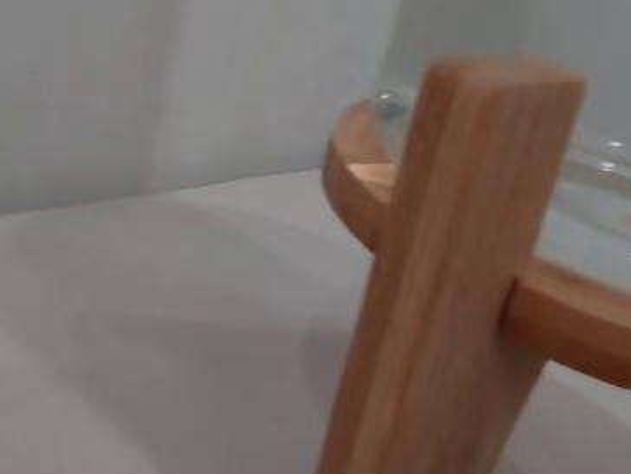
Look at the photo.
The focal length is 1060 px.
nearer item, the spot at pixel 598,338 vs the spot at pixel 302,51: The spot at pixel 598,338
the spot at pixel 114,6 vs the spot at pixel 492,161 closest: The spot at pixel 492,161
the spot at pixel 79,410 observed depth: 11.9 in
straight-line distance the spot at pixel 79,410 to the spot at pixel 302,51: 9.0 in
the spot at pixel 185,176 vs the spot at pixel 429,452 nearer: The spot at pixel 429,452
